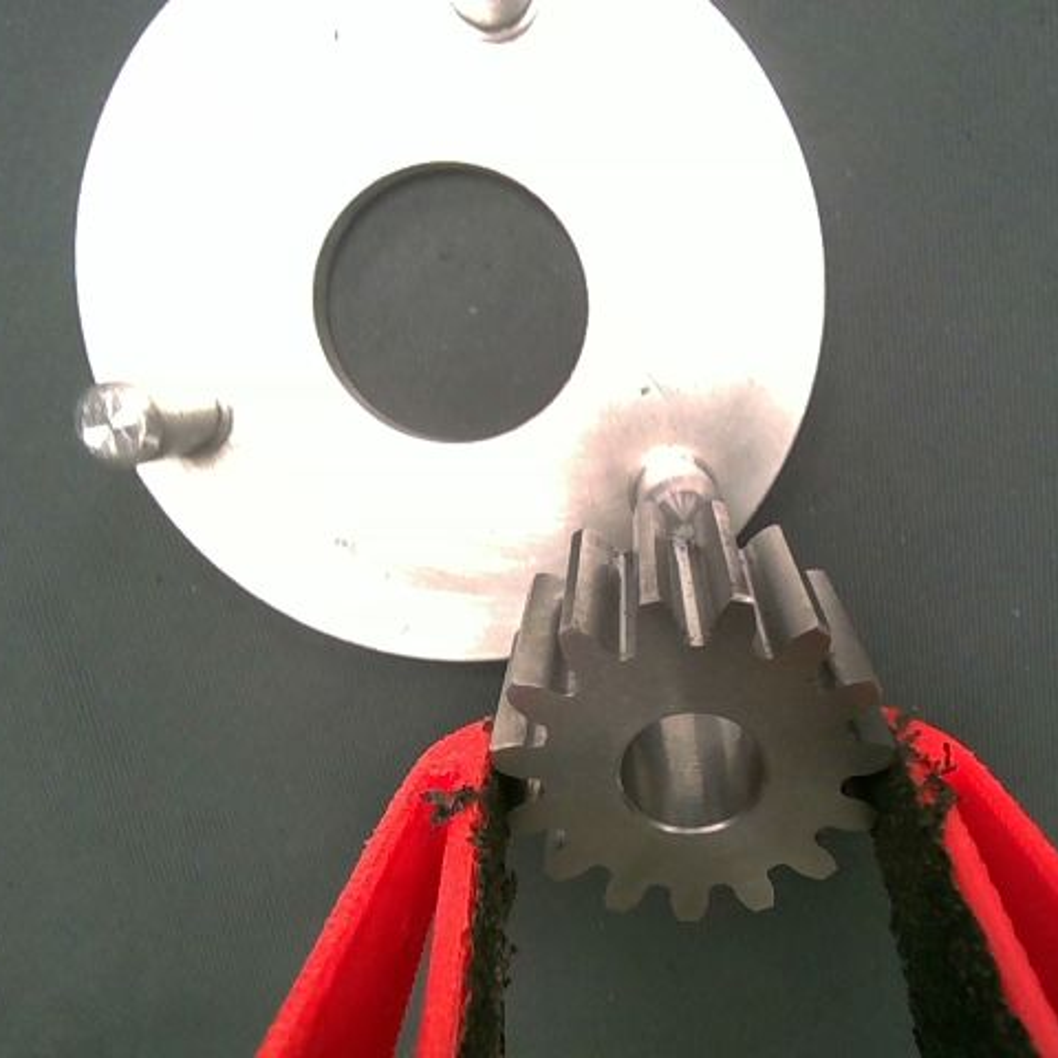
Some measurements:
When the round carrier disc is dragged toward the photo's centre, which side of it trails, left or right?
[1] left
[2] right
1
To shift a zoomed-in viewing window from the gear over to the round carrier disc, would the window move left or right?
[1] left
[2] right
1
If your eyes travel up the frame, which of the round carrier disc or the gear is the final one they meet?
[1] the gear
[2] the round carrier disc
2
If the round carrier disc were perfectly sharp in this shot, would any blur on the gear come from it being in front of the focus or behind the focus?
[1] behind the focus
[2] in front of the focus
2
